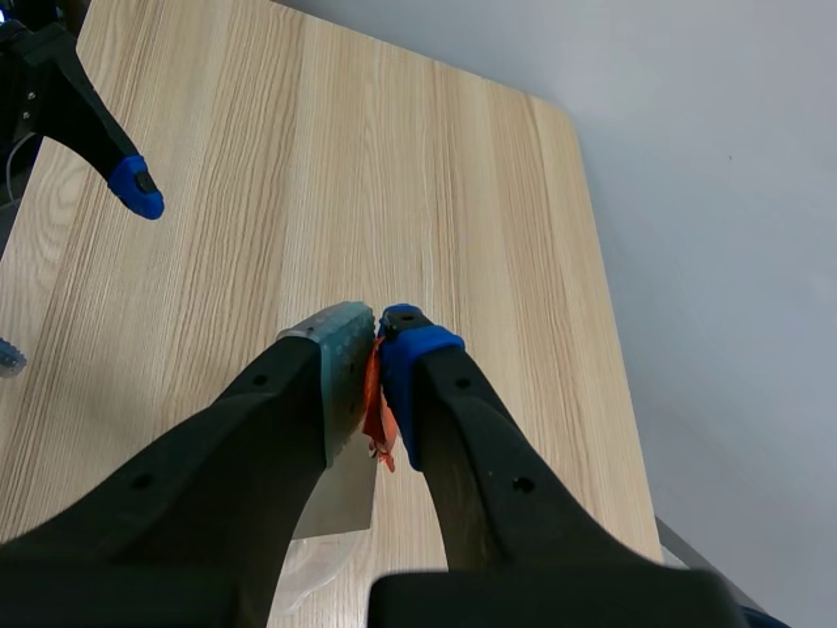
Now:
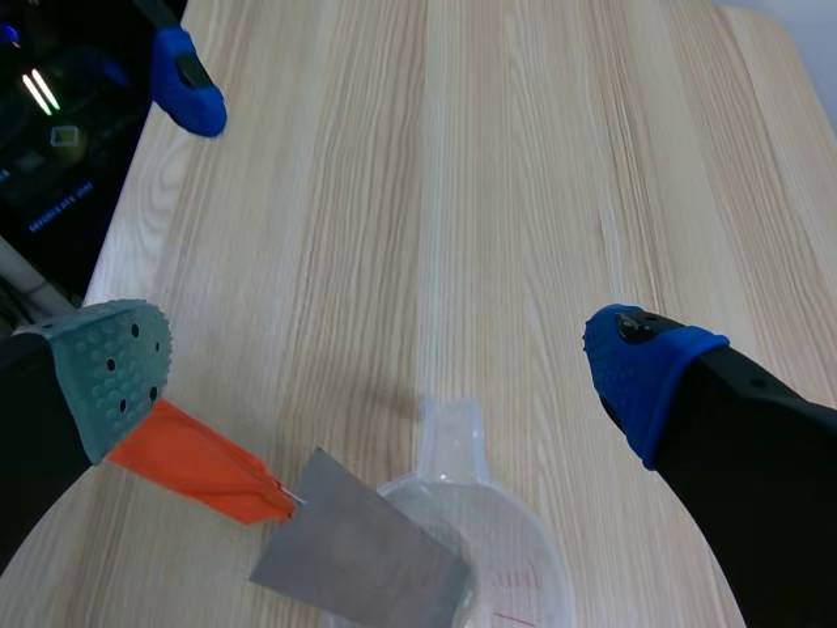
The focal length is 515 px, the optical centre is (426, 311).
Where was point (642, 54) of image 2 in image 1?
[468, 129]
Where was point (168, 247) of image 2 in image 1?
[66, 257]
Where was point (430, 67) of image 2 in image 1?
[301, 120]
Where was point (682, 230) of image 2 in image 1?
[479, 270]
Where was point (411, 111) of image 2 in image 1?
[282, 157]
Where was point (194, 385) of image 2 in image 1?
[91, 373]
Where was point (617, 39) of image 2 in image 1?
[450, 114]
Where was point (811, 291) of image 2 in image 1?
[560, 319]
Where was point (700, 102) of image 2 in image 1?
[504, 173]
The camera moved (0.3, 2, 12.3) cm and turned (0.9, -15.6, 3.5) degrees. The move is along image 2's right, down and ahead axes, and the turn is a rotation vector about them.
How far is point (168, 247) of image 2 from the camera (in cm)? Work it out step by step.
Same point in image 1: (66, 257)
Lens distortion: small
Corrected for the turn = (66, 257) rotated by (-0.9, 15.6, -3.5) degrees = (243, 287)
Disparity in x = 243 - 168 = 75 px
Pixels from centre = 243 - 426 = -183 px
Depth = (focal length * move right - pixels from centre * move ahead) / disparity = (515 * 0.3 - (-183) * 12.3) / 75 = (154.5 - (-2250.9)) / 75 = 2405.4 / 75 = 32.1 cm
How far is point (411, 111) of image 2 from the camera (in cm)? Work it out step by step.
Same point in image 1: (282, 157)
Lens distortion: small
Corrected for the turn = (282, 157) rotated by (-0.9, 15.6, -3.5) degrees = (418, 176)
Disparity in y = 176 - 111 = 65 px
Pixels from centre = 176 - 311 = -135 px
Depth = (focal length * move down - pixels from centre * move ahead) / disparity = (515 * 2 - (-135) * 12.3) / 65 = (1030 - (-1660.5)) / 65 = 2690.5 / 65 = 41.4 cm
